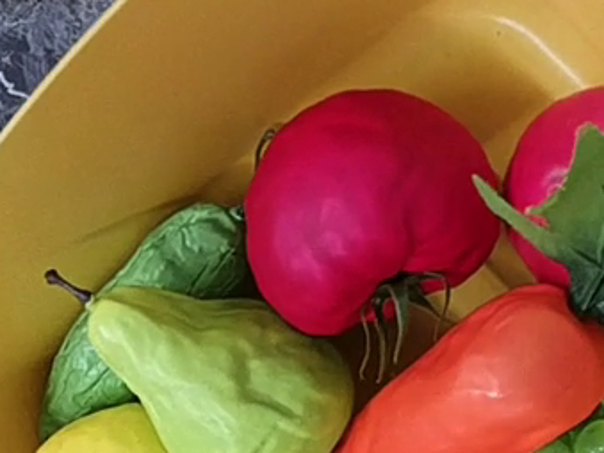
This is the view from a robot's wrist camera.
- How much is the distance from the surface at (189, 354) to the surface at (102, 97)?
A) 5 cm
B) 8 cm
- B
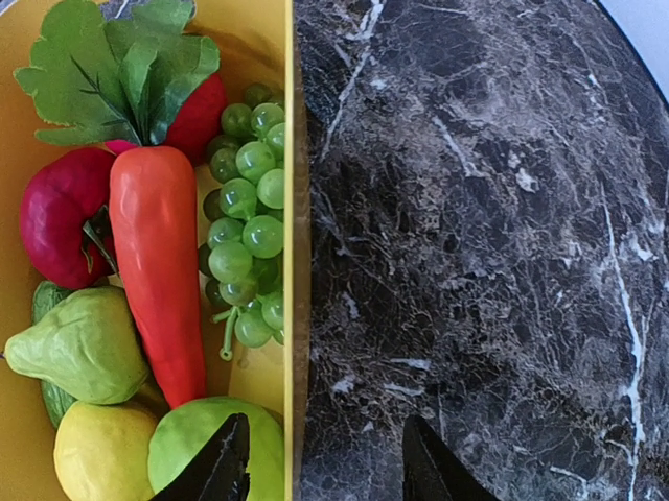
- How much is the distance from the surface at (39, 357) to the surface at (75, 277)?
A) 7 cm
B) 12 cm
C) 3 cm
D) 5 cm
- D
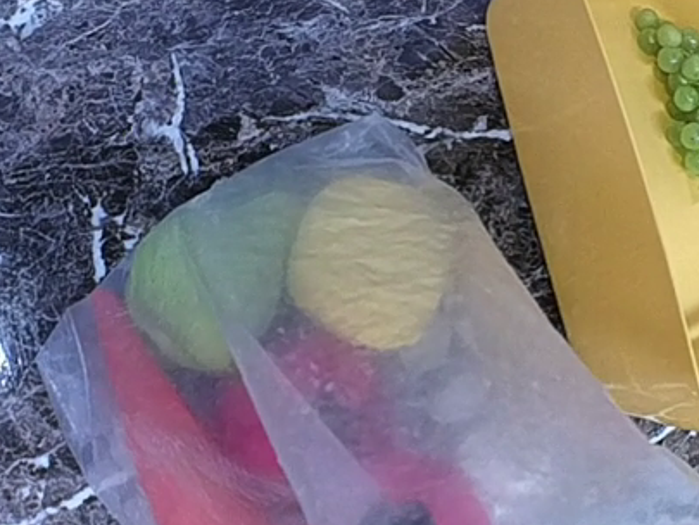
- How much is the distance from the surface at (237, 50) to the surface at (128, 230)?
A) 12 cm
B) 2 cm
C) 7 cm
D) 4 cm
- A
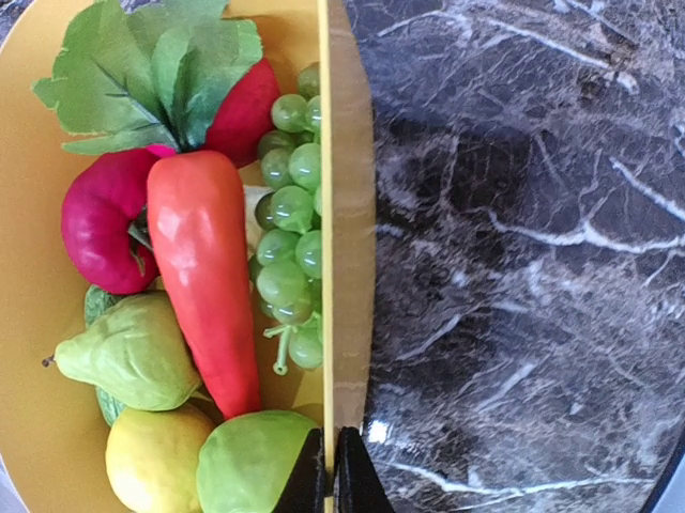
- How much is the distance from the surface at (633, 112) to the surface at (377, 50)?
A) 16 cm
B) 30 cm
- A
